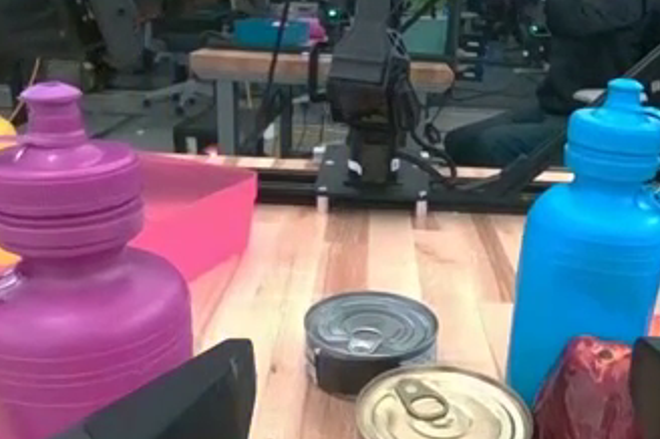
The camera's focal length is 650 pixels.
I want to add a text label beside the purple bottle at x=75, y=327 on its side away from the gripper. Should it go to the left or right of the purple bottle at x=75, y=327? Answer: left
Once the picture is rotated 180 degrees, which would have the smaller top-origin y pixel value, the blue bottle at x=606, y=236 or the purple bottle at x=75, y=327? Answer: the purple bottle
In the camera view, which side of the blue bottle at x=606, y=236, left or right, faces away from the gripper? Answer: right
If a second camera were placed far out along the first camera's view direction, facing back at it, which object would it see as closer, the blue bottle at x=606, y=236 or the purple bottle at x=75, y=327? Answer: the blue bottle
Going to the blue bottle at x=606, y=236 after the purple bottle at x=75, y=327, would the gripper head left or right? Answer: right
